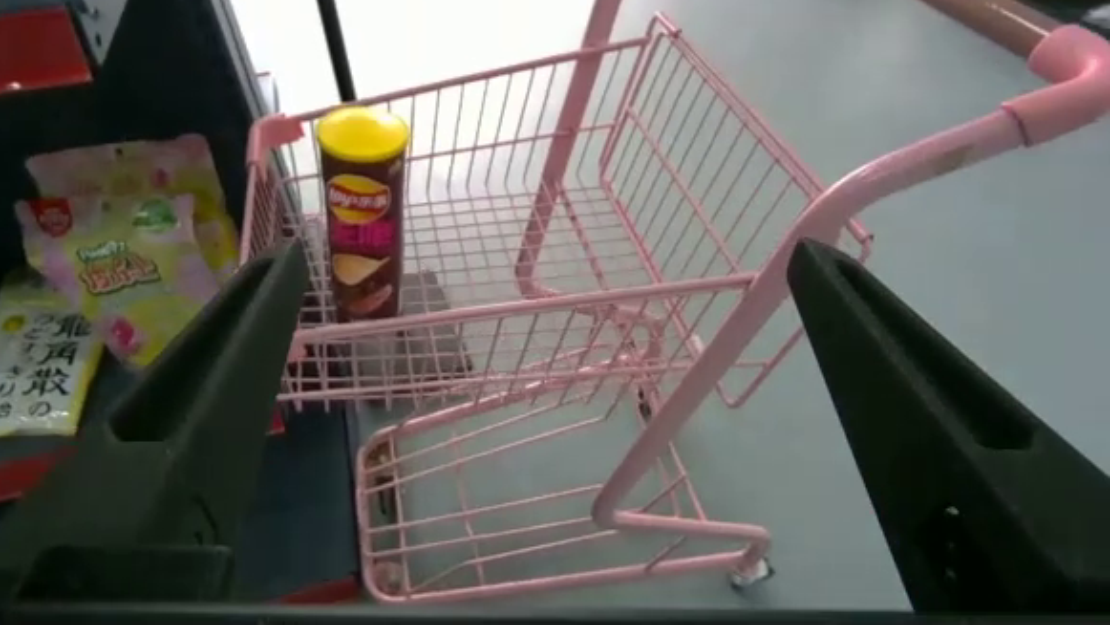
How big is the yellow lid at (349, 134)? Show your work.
Real size ≈ 6.6 cm
Endpoints: (318, 134), (407, 134)
Size in the image = 407 - 318 = 89 px
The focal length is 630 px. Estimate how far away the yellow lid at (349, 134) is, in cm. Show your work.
Depth = focal length * real size / size in the image = 630 * 6.6 / 89 = 46.7 cm
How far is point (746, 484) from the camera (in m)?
1.186
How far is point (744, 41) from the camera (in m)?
2.444
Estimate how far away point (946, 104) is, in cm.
217.7
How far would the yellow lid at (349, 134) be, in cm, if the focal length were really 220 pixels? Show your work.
Depth = focal length * real size / size in the image = 220 * 6.6 / 89 = 16.3 cm
